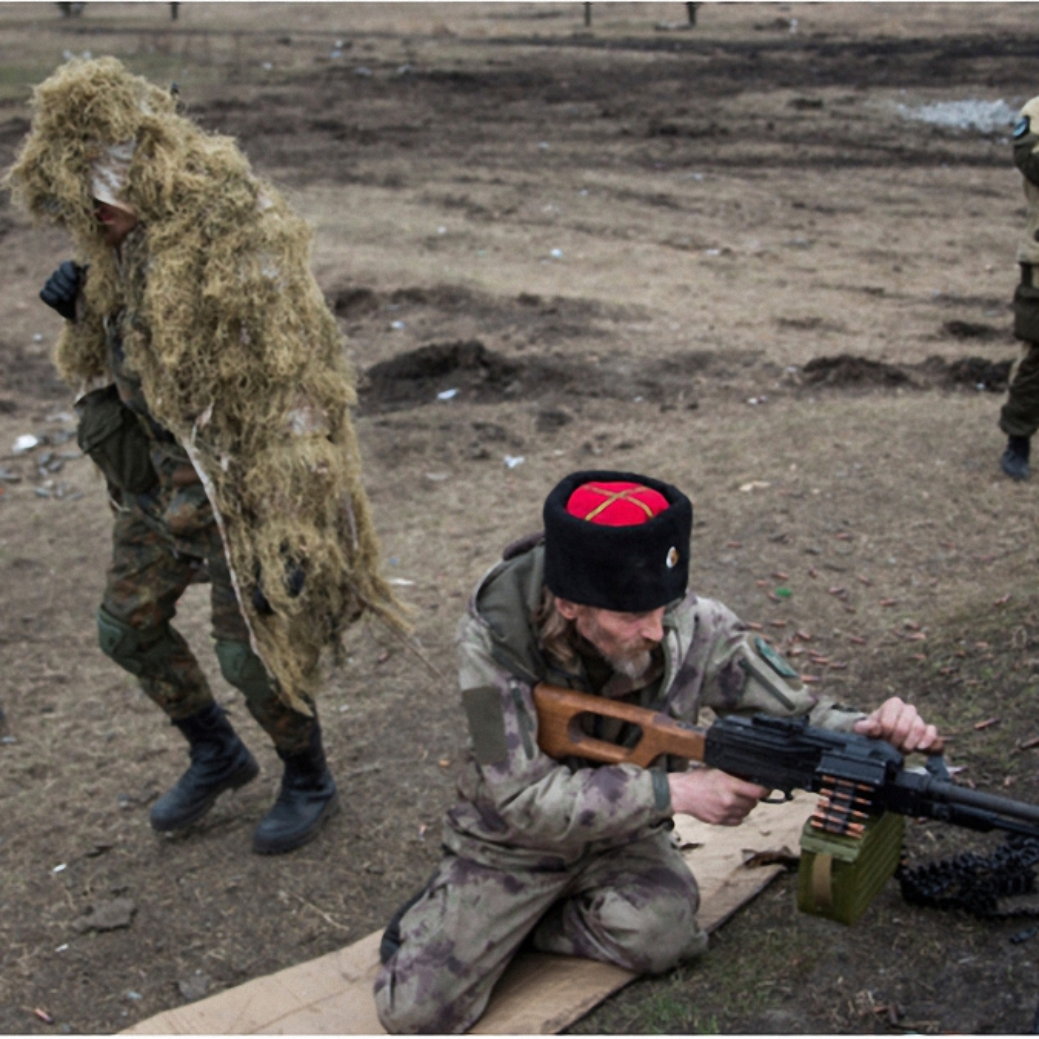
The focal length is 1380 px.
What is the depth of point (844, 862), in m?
3.17
